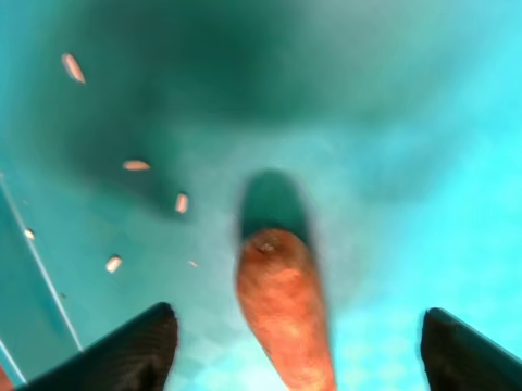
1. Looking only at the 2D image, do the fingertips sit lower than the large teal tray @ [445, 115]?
Yes.
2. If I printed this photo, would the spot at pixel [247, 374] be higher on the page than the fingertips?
No.
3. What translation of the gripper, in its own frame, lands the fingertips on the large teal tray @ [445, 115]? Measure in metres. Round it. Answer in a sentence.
The hand-frame displacement from the fingertips to the large teal tray @ [445, 115] is 0.04m right, 0.05m up and 0.04m forward.
